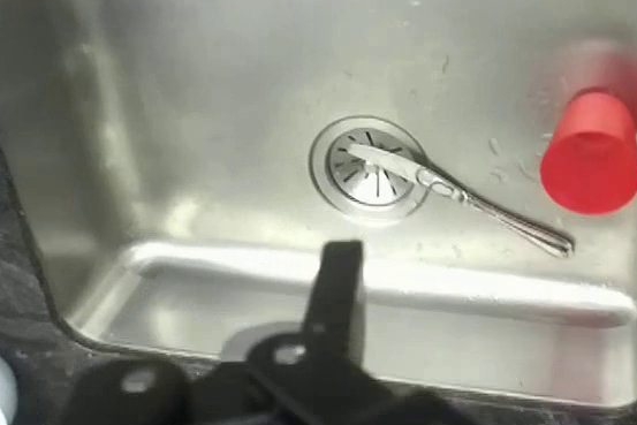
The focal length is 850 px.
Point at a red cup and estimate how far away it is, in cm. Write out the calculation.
Location: (593, 161)
Edge pixels: (590, 91), (590, 214)
Apparent size = 214 − 91 = 123 px
Real size ≈ 10.0 cm
Distance from the camera = focal length × real size ÷ apparent size = 850 × 10.0 ÷ 123 = 69.1 cm
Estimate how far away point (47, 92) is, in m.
0.73
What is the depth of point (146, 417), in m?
0.10
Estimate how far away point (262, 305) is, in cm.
82.0
